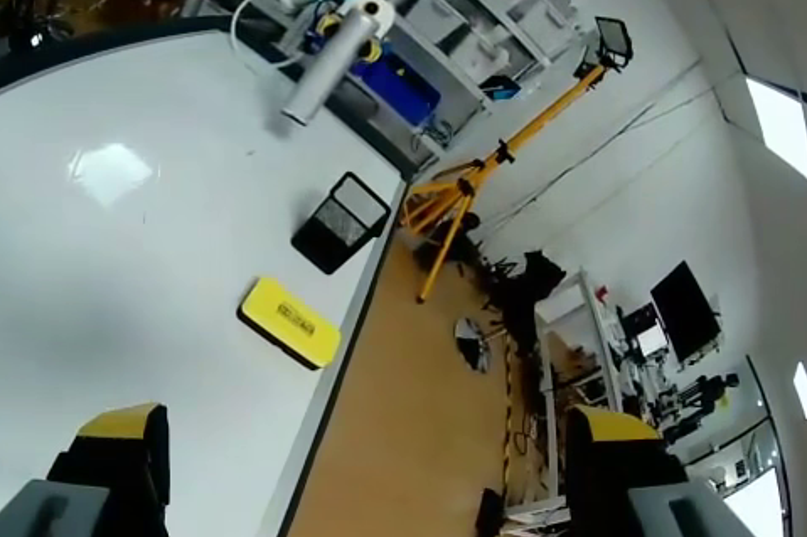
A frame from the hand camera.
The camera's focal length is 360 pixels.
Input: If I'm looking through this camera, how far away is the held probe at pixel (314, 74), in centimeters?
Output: It's about 44.3 cm away.
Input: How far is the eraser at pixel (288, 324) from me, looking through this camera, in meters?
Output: I'd estimate 0.353 m.
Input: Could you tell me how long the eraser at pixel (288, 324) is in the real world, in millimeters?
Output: It's about 112 mm long.
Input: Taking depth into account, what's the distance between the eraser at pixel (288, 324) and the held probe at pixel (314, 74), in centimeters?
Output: That's roughly 33.4 cm.
